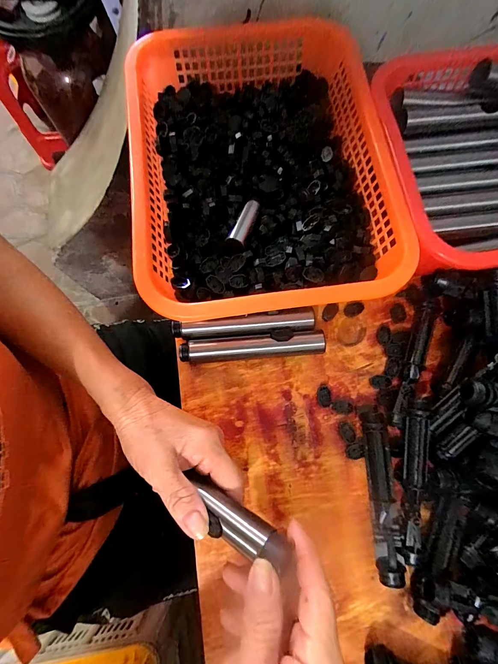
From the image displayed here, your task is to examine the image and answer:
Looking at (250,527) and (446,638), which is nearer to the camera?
(250,527)

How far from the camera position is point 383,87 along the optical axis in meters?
0.318

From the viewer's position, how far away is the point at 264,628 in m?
0.177

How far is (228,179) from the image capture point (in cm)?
35.1

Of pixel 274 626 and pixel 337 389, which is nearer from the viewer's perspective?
pixel 274 626

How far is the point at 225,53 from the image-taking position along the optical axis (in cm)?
34.6

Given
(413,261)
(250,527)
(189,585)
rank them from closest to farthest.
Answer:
1. (250,527)
2. (413,261)
3. (189,585)

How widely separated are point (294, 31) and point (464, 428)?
463mm

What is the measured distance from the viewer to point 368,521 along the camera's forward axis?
0.298 metres

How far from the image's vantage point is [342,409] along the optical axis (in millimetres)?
323

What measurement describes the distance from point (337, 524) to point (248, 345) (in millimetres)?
193

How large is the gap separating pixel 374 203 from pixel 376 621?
387mm

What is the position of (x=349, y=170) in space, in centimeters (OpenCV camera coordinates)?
(10.9, -17.6, 33.6)

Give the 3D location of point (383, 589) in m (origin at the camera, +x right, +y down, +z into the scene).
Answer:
(0.123, 0.236, 0.283)

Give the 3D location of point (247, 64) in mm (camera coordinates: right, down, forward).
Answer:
(-2, -307, 355)

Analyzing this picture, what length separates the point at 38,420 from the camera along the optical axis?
0.262 meters

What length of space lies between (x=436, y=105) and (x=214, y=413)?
0.409m

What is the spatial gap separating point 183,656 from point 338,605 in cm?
65.2

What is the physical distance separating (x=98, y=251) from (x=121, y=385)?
2.142 feet

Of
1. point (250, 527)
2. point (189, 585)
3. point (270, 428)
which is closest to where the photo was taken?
point (250, 527)

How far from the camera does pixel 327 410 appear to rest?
0.324 metres

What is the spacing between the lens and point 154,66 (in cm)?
35.1

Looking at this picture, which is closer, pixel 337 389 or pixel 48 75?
pixel 337 389
